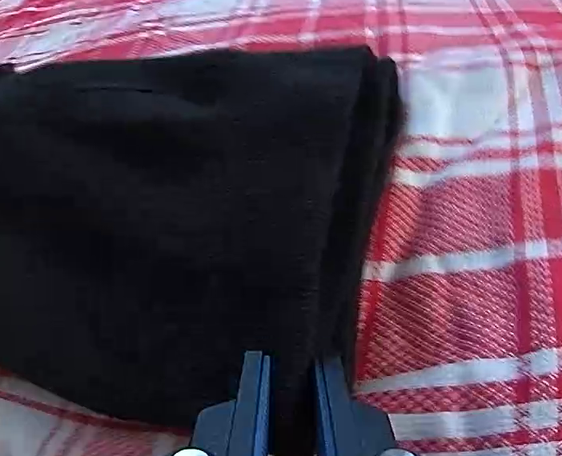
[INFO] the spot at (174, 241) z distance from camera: 6 inches
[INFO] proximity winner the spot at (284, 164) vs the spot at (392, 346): The spot at (392, 346)
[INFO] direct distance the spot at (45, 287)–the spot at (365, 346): 5 inches
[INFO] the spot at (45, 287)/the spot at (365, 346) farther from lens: The spot at (45, 287)
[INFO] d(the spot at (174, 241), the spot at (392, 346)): 3 inches
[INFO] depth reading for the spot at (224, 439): 3 inches
